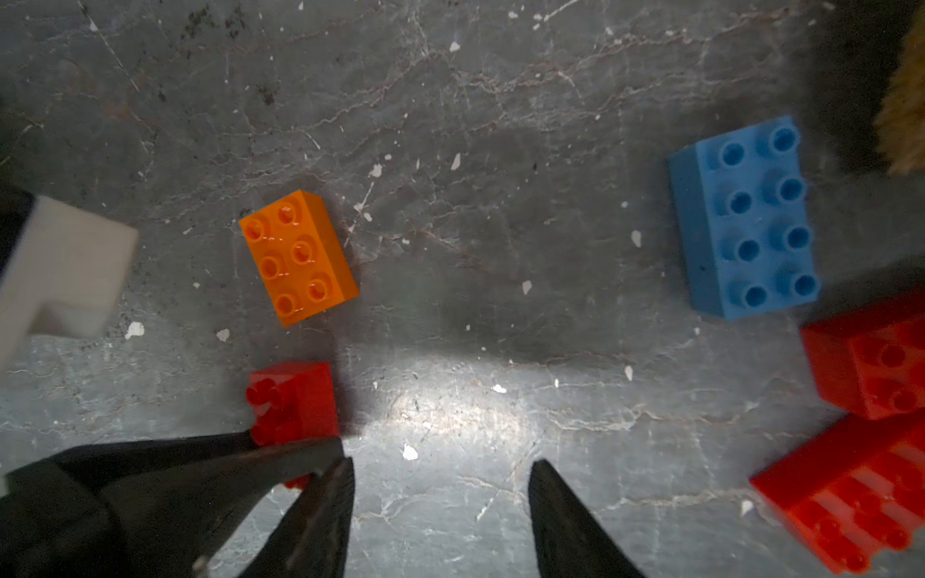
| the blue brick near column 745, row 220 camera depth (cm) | 11.9 |
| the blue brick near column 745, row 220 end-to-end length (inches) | 2.5 |
